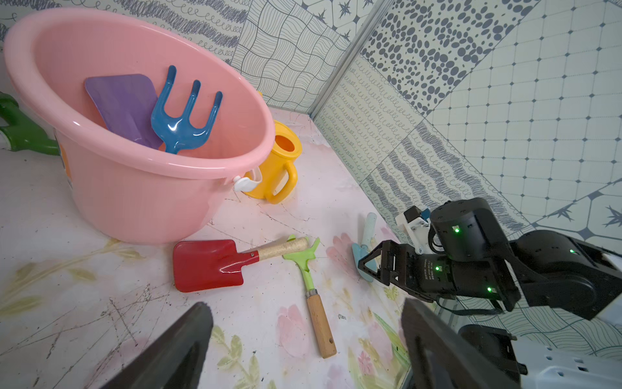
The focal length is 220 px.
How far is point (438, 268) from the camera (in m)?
0.327
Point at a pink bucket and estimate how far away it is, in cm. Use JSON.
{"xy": [150, 195], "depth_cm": 19.8}
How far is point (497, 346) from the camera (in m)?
0.328
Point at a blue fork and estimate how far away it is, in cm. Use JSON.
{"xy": [176, 131], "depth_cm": 29.0}
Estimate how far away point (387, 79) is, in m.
0.706
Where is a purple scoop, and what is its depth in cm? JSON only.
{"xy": [124, 96], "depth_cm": 26.3}
